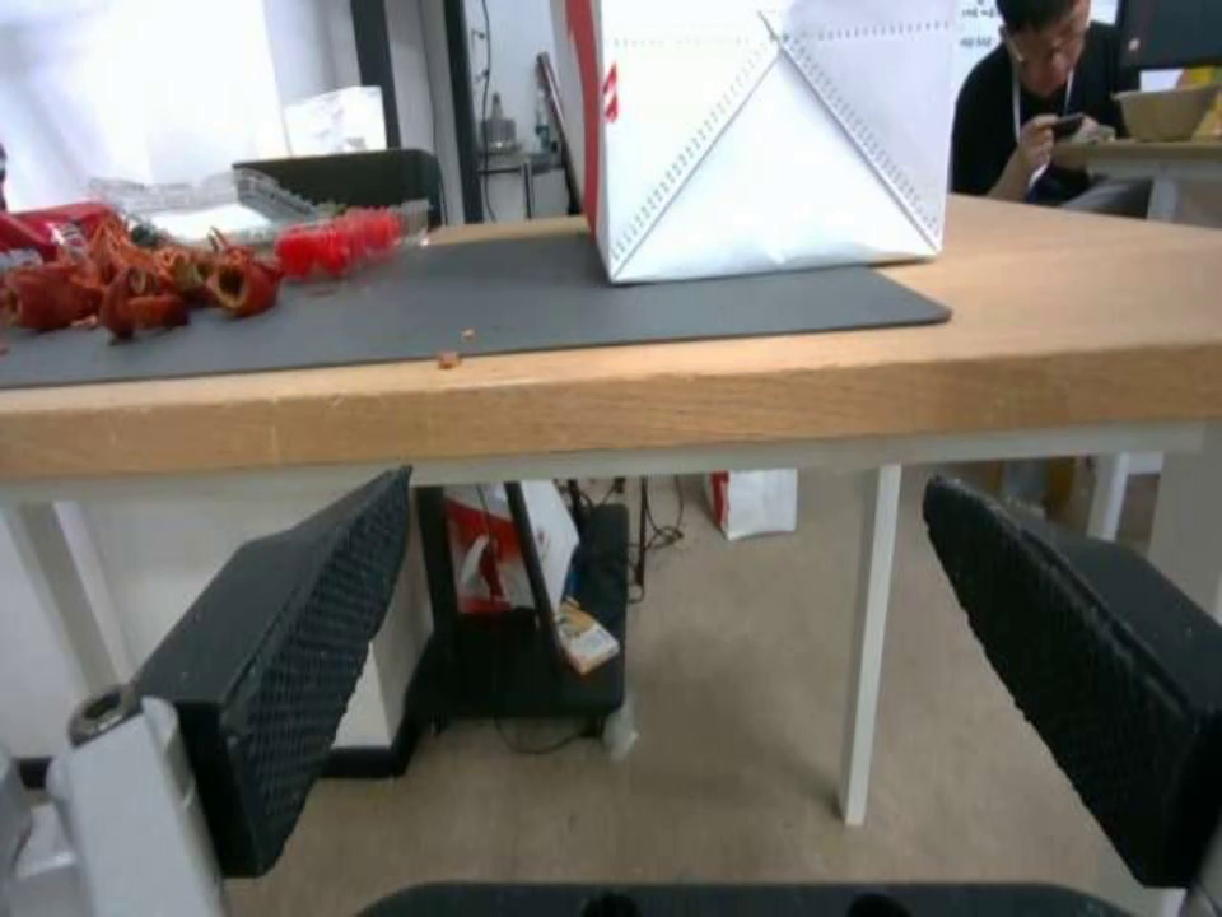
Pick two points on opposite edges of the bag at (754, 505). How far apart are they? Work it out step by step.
Physical span ~ 24.7 cm
Edges: (711, 507), (798, 504)
Apparent span = sqrt((798 - 711)**2 + (507 - 504)**2) = 87 px
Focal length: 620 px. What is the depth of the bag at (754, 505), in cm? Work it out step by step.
Distance = focal length * physical span / apparent span = 620 * 24.7 / 87 = 176.0 cm
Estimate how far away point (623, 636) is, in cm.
127.2
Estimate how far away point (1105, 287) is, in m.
0.274
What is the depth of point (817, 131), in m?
0.334
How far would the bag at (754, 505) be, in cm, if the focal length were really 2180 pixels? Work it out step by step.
Distance = focal length * physical span / apparent span = 2180 * 24.7 / 87 = 618.9 cm
